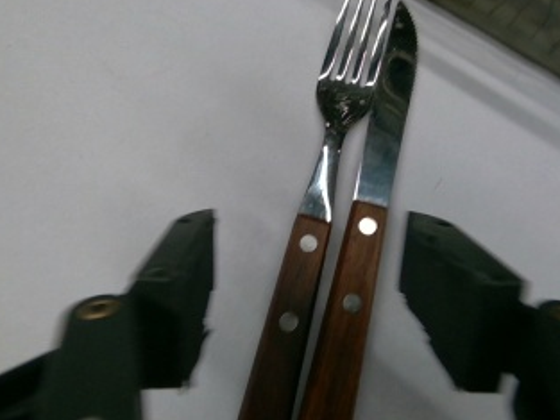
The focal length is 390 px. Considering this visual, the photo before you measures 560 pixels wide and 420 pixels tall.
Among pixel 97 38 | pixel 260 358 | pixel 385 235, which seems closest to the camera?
pixel 260 358

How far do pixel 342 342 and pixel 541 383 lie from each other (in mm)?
66

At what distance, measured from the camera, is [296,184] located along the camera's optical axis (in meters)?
0.15

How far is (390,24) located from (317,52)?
36mm

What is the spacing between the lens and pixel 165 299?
0.07 meters

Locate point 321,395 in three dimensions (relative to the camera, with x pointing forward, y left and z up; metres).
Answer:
(0.115, -0.012, -0.055)

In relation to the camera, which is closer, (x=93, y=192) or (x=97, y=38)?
(x=93, y=192)

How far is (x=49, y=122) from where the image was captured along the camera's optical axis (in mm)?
158

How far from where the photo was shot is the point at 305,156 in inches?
6.05

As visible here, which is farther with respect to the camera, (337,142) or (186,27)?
(186,27)

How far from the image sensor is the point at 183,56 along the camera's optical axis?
0.558 ft

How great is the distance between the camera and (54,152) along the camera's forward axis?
0.15m

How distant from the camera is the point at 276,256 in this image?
0.14m

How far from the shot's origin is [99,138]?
155 mm

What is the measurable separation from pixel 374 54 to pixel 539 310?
5.18 inches

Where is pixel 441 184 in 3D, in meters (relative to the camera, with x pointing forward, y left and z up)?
(0.151, -0.062, 0.010)

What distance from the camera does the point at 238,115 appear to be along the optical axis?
0.524 ft

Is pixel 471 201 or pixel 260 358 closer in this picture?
pixel 260 358

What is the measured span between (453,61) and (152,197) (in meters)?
0.14

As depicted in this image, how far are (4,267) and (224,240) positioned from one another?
0.08 metres

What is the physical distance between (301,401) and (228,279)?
0.05 meters

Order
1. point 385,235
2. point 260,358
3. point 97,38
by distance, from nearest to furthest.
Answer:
1. point 260,358
2. point 385,235
3. point 97,38

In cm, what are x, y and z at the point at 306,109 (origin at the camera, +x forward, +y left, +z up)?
(16.1, -1.1, 4.1)
